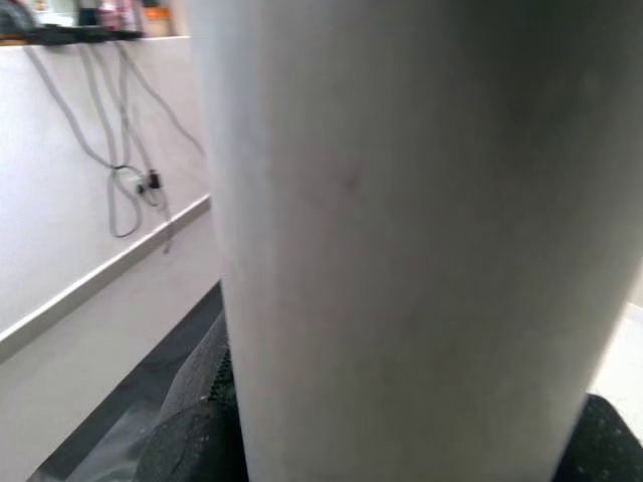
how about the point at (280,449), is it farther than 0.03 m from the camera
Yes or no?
Yes.
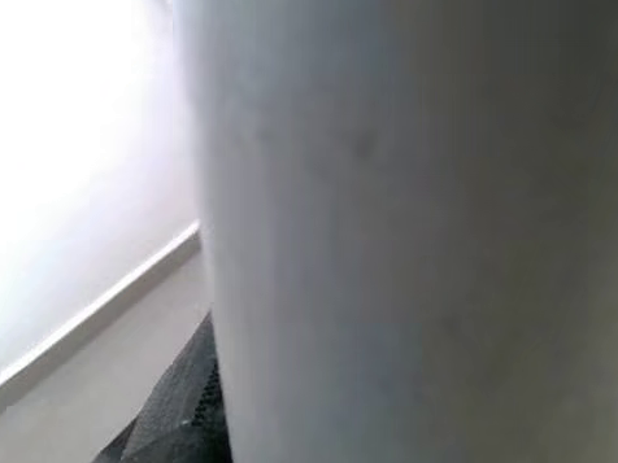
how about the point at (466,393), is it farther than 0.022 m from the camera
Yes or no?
Yes.
